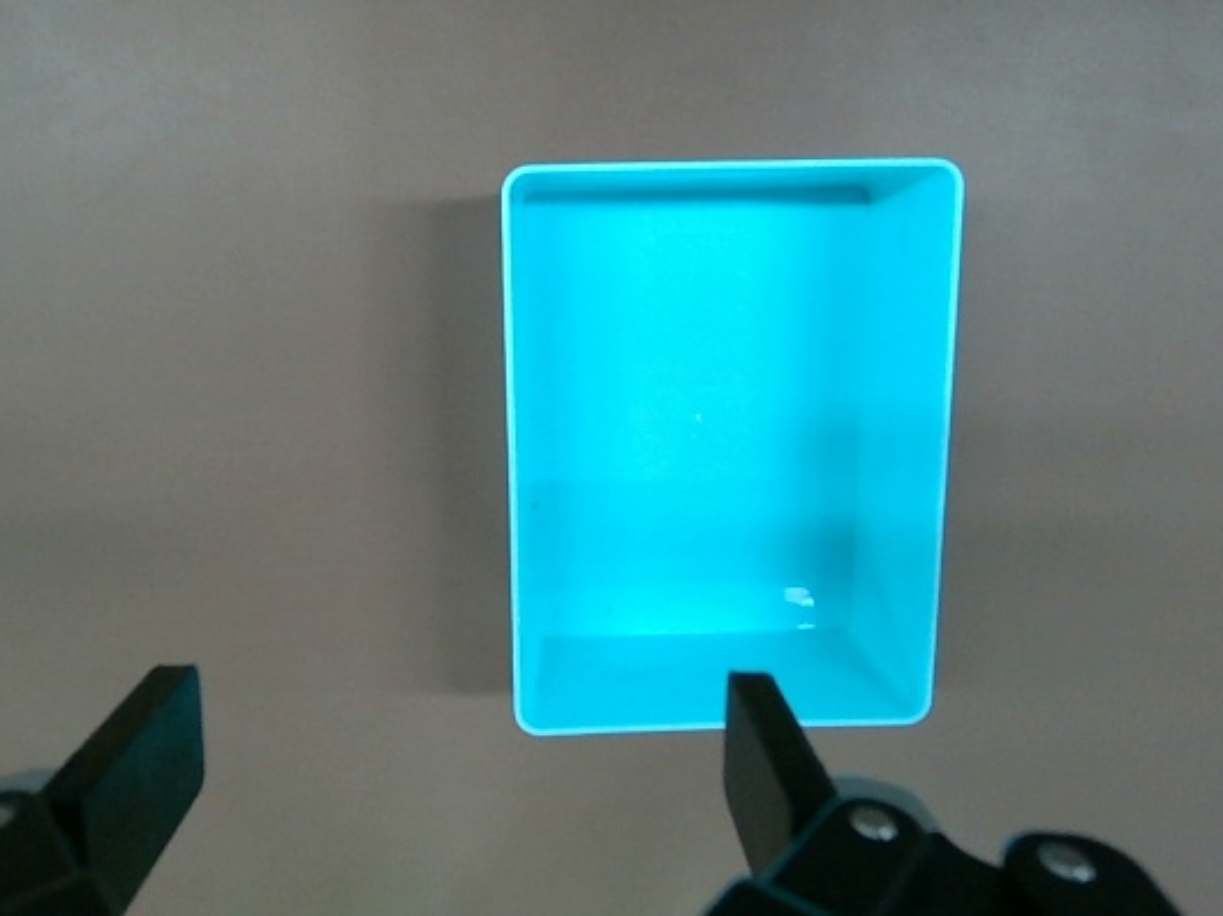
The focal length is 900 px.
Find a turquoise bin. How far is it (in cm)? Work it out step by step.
Location: (734, 327)
Endpoints: (509, 450), (946, 440)
Size in pixels = sqrt((946 - 509)**2 + (450 - 440)**2) = 437 px
Actual size ~ 25.1 cm
Depth = focal length * actual size / size in pixels = 900 * 25.1 / 437 = 51.7 cm
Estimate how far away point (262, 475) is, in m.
0.568
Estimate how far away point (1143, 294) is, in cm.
55.3
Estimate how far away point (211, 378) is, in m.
0.559
